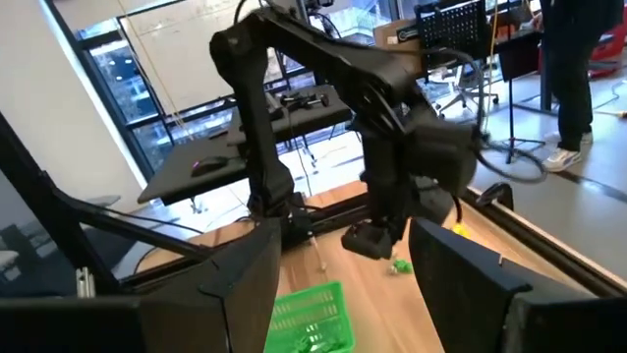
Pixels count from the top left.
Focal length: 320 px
Prompt: What distance separates pixel 121,129 from pixel 149,54 (cm)?
Response: 95 centimetres.

Prompt: pixel 149,54 further from lens than pixel 575,220
Response: Yes.

Prompt: How far does pixel 321,330 lie from the point of view of this shot (cm)?
Response: 45 centimetres.

Prompt: From the camera, how far is pixel 127,191 (cm)?
Response: 330 centimetres.

Prompt: Estimate the camera's range to pixel 424,214. Measure in cm.
Response: 40 centimetres.

Prompt: Compare the depth of pixel 121,129 and pixel 404,271. Which is farther?
Response: Pixel 121,129.

Prompt: Quick check: how far is pixel 404,271 from pixel 127,191 (cm)?
Response: 347 centimetres.

Prompt: Give me the direct distance from pixel 321,330 to pixel 424,214. Measure in cm.
Response: 22 centimetres.

